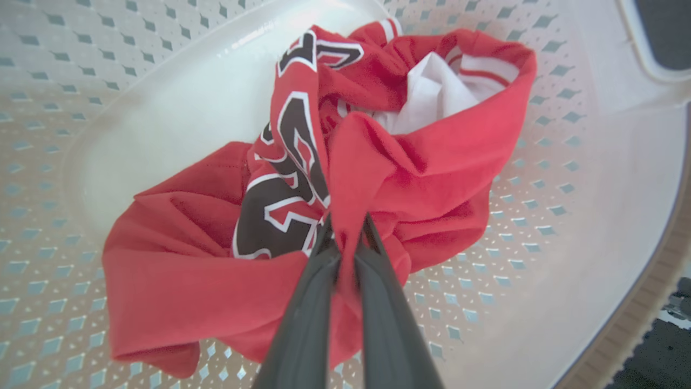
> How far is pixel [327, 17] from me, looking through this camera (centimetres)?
Approximately 17.8 cm.
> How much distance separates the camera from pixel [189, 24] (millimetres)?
146 mm.
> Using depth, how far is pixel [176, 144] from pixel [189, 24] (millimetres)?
Approximately 72 mm.
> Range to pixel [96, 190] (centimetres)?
About 15.6 cm from the camera.
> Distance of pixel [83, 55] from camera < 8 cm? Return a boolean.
False
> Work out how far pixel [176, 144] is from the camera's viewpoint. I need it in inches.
Roughly 6.6 in from the viewpoint.
